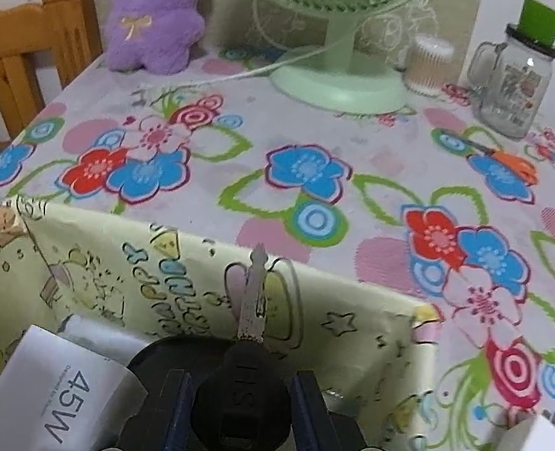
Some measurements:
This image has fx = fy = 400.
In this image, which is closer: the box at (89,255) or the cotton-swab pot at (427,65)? the box
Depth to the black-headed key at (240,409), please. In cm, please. 10.6 centimeters
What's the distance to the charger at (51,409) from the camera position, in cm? 9.5 centimeters
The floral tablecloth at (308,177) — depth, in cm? 33.6 centimeters
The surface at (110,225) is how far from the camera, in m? 0.149 meters
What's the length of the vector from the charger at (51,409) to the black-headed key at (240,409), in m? 0.058 meters
